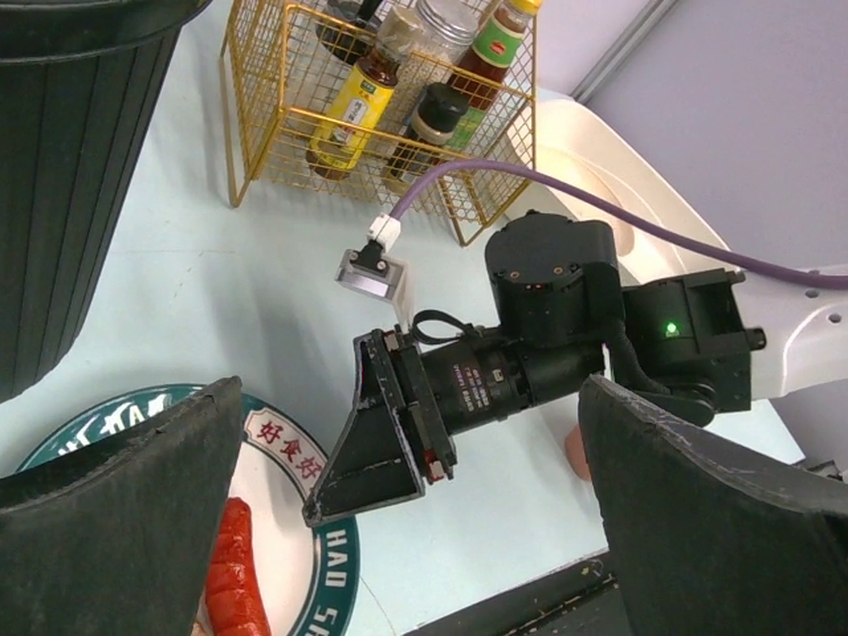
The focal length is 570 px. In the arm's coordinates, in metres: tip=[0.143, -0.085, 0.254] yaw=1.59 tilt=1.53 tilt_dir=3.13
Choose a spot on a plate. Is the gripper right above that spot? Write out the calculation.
Plate: pixel (308, 563)
Spot straight below the gripper: (202, 587)
Offset right in the picture ~ 0.061 m
Offset up in the picture ~ 0.021 m
Picture right, in the arm's axes = (cos(yaw), sin(yaw)) = (cos(1.59), sin(1.59)) = (-0.019, 1.000)
Picture up, in the arm's axes = (-sin(yaw), cos(yaw)) = (-1.000, -0.019)
Move = offset right * picture right + offset up * picture up = 0.061 * (-0.019, 1.000) + 0.021 * (-1.000, -0.019) = (-0.022, 0.061) m
New position = tip + move = (0.143, -0.085) + (-0.022, 0.061) = (0.121, -0.024) m
Length of the move = sqrt((-0.022)**2 + 0.061**2) = 0.065 m
Lined up (within 0.02 m)? 0.065 >= 0.02, so no
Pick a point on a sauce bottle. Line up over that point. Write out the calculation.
Sauce bottle: pixel (335, 146)
Spot straight below the gripper: (202, 587)
Offset right in the picture ~ 0.025 m
Offset up in the picture ~ 0.342 m
Picture right, in the arm's axes = (cos(yaw), sin(yaw)) = (cos(1.59), sin(1.59)) = (-0.019, 1.000)
Picture up, in the arm's axes = (-sin(yaw), cos(yaw)) = (-1.000, -0.019)
Move = offset right * picture right + offset up * picture up = 0.025 * (-0.019, 1.000) + 0.342 * (-1.000, -0.019) = (-0.342, 0.019) m
New position = tip + move = (0.143, -0.085) + (-0.342, 0.019) = (-0.199, -0.066) m
Length of the move = sqrt((-0.342)**2 + 0.019**2) = 0.343 m
Already lined up (within 0.02 m)? 0.343 >= 0.02, so no
